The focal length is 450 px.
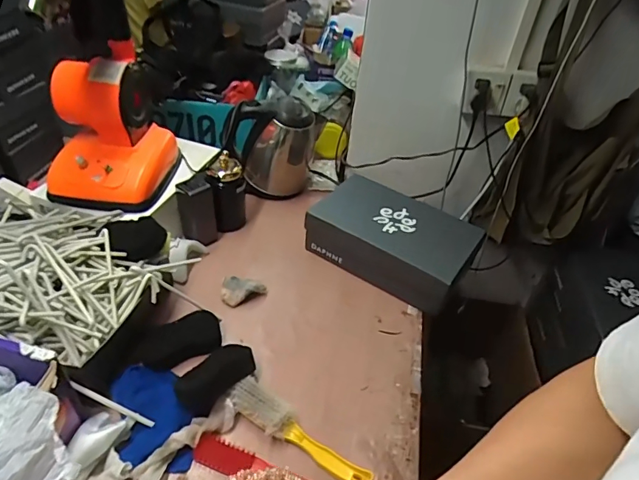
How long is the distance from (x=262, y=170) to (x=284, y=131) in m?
0.119

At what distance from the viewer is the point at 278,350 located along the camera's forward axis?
0.736 meters

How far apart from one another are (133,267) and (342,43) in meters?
0.885

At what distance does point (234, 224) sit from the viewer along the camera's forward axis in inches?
36.50

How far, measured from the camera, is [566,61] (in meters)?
0.833

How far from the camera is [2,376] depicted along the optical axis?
542 millimetres

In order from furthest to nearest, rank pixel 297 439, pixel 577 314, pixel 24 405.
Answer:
1. pixel 577 314
2. pixel 297 439
3. pixel 24 405

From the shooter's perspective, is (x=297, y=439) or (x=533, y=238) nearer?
(x=297, y=439)

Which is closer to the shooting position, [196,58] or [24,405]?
[24,405]

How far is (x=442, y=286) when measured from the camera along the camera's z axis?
75.9cm

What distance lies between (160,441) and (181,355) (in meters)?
0.164

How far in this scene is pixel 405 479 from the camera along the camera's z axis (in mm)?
593

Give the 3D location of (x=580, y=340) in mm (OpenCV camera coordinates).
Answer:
(587, 227, 1009)

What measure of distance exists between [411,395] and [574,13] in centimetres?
83.0

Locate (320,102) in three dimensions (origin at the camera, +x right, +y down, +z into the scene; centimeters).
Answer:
(0.3, -35.6, 117.7)

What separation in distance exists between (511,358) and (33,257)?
1115 millimetres

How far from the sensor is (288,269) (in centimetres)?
87.9

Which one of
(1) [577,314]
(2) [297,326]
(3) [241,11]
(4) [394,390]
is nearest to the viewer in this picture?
(4) [394,390]

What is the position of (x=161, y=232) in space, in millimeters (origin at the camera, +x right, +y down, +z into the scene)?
(-255, -11, 729)

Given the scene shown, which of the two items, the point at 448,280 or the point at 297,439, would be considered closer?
the point at 297,439

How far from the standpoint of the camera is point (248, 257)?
0.879m

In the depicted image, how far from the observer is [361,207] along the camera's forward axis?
33.76 inches

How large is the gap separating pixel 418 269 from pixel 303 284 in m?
0.220
